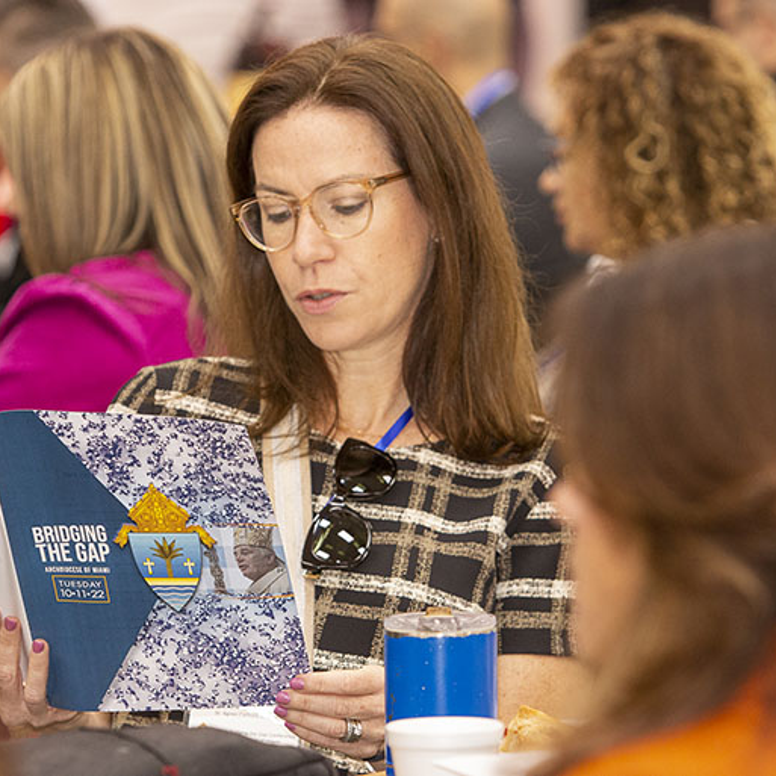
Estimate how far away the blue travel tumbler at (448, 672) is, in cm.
314.6
